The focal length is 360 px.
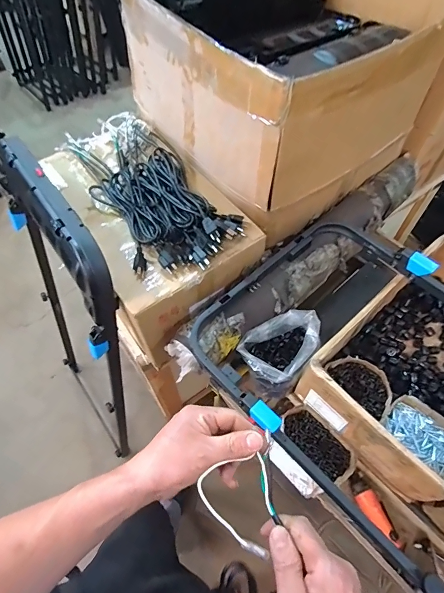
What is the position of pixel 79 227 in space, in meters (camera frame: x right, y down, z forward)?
(-0.259, -0.123, 0.666)

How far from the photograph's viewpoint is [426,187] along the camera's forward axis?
1305 mm

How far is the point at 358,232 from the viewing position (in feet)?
2.919

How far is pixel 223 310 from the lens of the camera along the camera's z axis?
77.1cm

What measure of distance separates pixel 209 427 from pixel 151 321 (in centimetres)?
39.0

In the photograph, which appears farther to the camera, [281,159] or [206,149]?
[206,149]

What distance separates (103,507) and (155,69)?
89.9 cm

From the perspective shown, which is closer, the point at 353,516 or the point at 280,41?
the point at 353,516

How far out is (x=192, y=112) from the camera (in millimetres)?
819

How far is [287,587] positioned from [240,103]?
73.2cm

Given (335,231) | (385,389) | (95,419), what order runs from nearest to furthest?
(385,389) < (335,231) < (95,419)

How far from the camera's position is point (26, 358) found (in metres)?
1.701

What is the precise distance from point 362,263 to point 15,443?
1598 millimetres

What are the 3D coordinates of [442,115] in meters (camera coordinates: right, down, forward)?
(0.576, -0.468, 0.981)

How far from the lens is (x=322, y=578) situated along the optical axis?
11.87 inches

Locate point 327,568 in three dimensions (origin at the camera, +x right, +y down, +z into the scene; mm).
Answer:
(97, 250, 308)

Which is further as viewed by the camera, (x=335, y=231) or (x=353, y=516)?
(x=335, y=231)

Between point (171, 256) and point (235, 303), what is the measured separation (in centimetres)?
16.8

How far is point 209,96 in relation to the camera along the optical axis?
0.748m

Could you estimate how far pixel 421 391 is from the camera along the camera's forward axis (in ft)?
2.711

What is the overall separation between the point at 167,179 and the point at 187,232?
0.160 meters

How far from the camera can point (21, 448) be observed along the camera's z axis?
1.528 m

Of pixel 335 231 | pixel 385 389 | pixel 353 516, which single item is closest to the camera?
pixel 353 516
